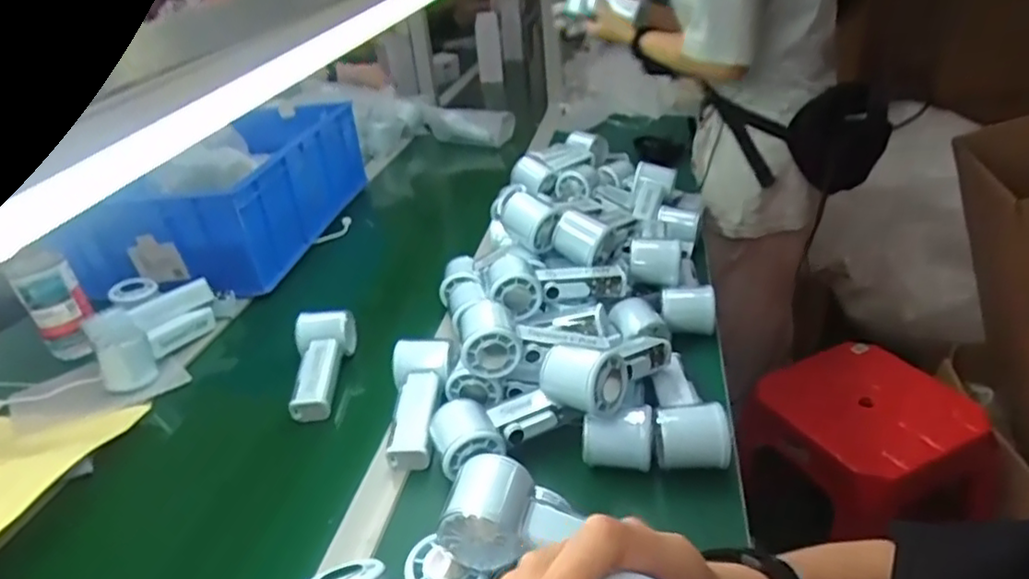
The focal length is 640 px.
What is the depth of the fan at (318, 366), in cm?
72.2
